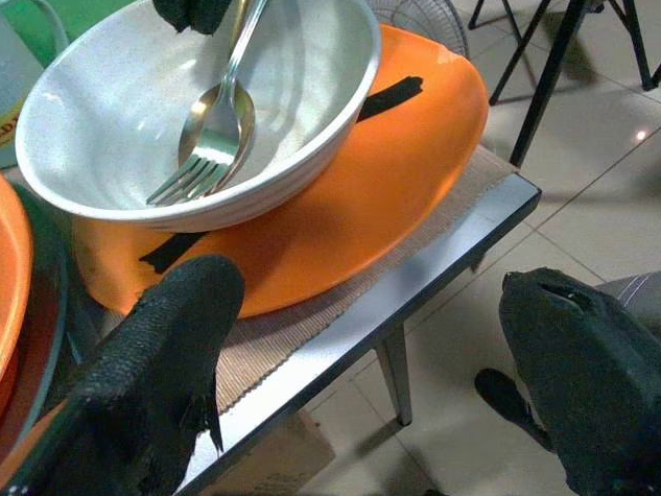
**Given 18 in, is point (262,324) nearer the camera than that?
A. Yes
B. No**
A

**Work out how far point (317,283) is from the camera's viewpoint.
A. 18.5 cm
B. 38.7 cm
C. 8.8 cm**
A

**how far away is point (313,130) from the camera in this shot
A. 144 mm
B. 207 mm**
B

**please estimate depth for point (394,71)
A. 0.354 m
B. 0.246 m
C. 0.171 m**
B

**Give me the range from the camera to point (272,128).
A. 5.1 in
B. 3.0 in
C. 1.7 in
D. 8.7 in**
D

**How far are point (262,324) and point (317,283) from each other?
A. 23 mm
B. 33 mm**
B

